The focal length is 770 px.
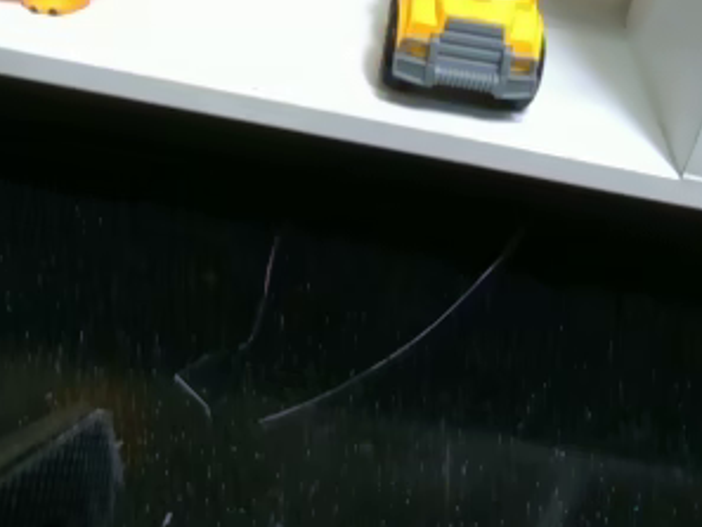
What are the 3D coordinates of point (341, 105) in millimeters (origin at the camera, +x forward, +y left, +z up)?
(300, 3, 62)

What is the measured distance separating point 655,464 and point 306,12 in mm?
255

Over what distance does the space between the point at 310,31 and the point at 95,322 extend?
15.7 centimetres

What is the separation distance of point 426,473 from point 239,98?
158 mm

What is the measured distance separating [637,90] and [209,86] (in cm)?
19.3

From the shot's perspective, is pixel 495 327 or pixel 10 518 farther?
pixel 495 327

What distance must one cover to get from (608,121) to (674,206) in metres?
0.05

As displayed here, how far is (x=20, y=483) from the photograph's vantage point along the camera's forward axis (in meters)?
0.09

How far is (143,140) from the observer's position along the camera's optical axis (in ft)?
1.44

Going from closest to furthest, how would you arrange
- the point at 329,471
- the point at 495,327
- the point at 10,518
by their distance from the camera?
1. the point at 10,518
2. the point at 329,471
3. the point at 495,327

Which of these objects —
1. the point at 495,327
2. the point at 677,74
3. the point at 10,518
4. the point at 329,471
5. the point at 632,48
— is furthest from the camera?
the point at 632,48

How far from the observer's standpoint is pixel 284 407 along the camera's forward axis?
30.0 centimetres

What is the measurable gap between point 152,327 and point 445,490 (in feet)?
0.45

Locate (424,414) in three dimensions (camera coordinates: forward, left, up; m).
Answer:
(0.303, -0.030, -0.059)

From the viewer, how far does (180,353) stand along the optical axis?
31.8cm

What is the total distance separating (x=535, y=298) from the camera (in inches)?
14.41

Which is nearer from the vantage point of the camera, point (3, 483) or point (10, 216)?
point (3, 483)

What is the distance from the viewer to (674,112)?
30.4 cm

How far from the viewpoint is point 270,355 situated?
32.1 centimetres

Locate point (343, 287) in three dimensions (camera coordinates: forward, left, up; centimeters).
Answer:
(36.0, 0.2, -1.1)

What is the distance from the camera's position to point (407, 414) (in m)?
0.30

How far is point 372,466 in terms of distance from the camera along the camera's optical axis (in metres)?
0.28

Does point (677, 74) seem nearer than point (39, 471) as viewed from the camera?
No
